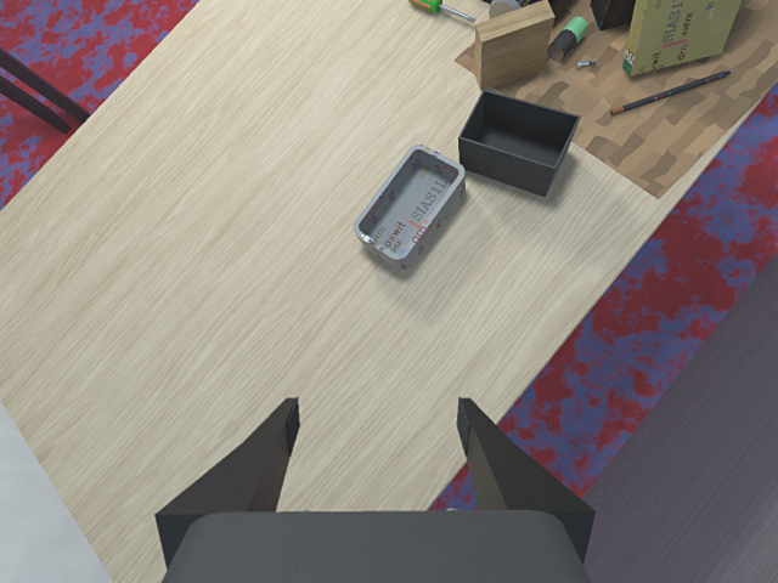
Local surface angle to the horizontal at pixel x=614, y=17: 90°
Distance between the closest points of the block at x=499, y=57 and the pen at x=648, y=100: 4 inches
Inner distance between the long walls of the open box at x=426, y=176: 3 inches
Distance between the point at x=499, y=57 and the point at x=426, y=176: 7 inches
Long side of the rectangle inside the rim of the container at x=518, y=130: 4 inches
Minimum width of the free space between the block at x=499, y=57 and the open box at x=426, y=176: 5 inches
